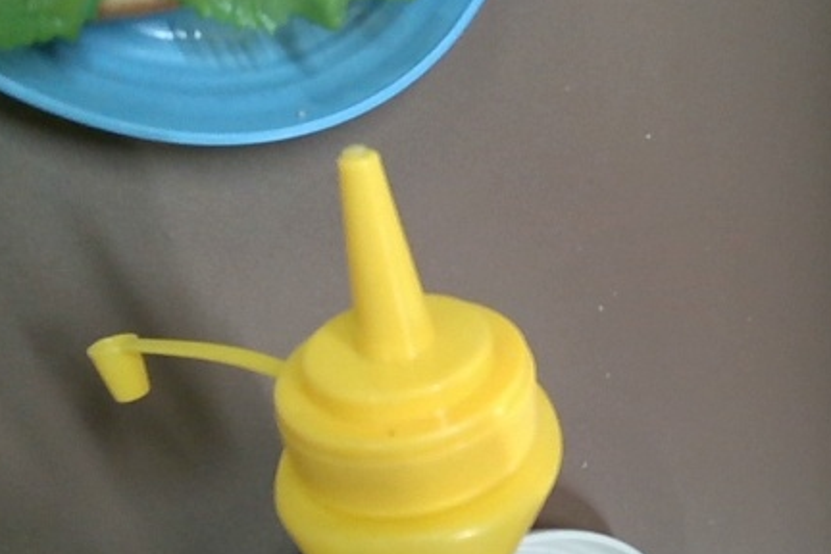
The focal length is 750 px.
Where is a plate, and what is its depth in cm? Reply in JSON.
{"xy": [179, 77], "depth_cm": 21.0}
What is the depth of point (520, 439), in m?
0.10
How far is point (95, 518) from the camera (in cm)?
22.9
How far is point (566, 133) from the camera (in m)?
0.29
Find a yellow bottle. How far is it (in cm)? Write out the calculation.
Location: (418, 424)
Endpoints: (296, 542), (532, 363)
Size in the image = sqrt((532 - 296)^2 + (542 - 363)^2) = 296 px
Real size: about 4.1 cm
Distance = focal length * real size / size in the image = 750 * 4.1 / 296 = 10.4 cm
